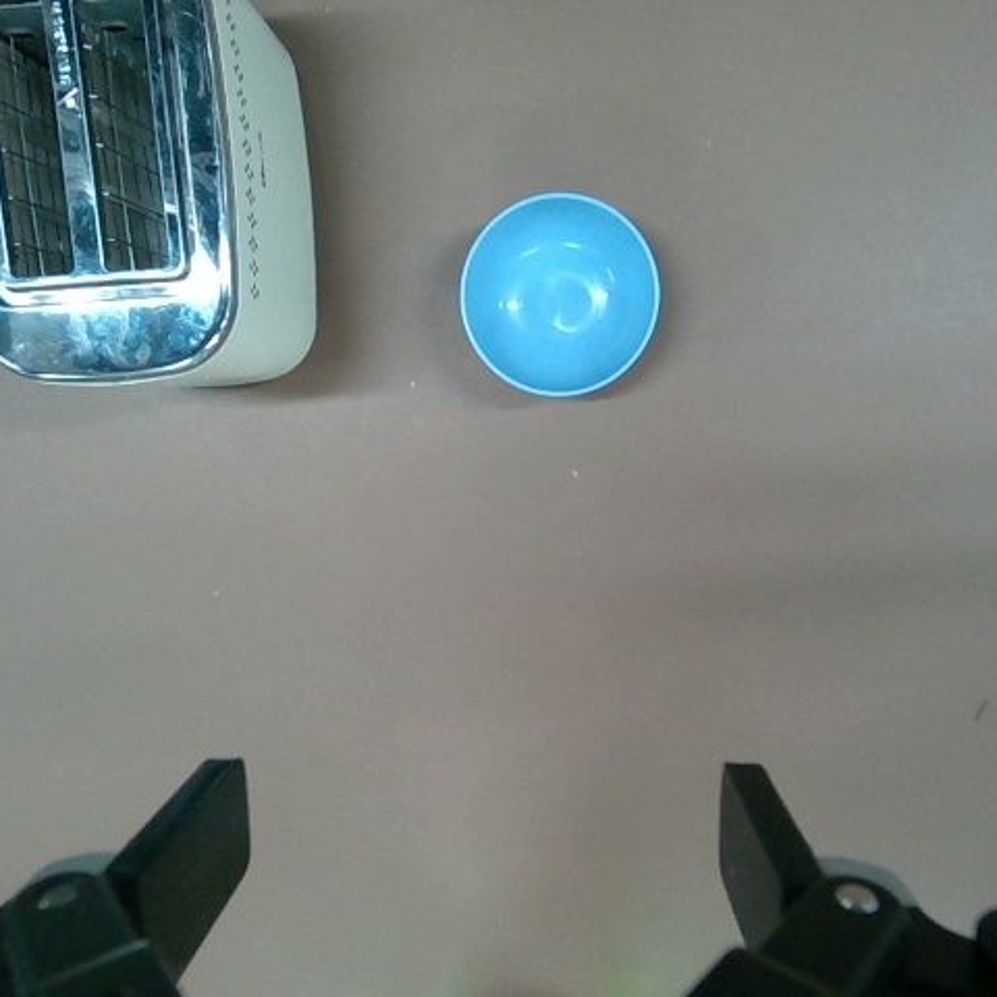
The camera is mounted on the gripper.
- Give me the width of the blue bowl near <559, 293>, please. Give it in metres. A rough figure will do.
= 0.14
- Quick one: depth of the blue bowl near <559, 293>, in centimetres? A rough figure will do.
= 58
